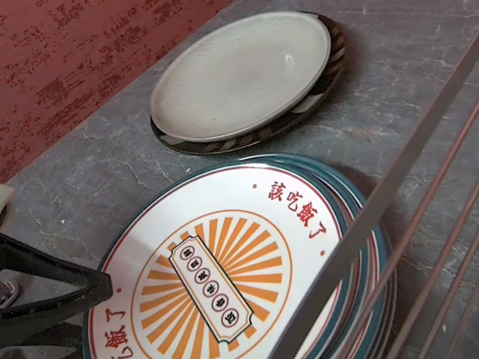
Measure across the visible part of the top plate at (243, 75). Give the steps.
Real size ≈ 20.2 cm
Edge pixels: (154, 121), (327, 32)
Size in pixels = √((327 − 154)² + (121 − 32)²) = 195 px
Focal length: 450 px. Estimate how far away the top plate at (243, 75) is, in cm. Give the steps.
Distance = focal length × real size ÷ size in pixels = 450 × 20.2 ÷ 195 = 46.6 cm
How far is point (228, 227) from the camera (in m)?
0.325
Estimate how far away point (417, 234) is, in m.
0.300
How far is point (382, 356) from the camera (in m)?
0.252
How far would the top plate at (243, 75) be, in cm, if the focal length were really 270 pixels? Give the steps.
Distance = focal length × real size ÷ size in pixels = 270 × 20.2 ÷ 195 = 28.0 cm
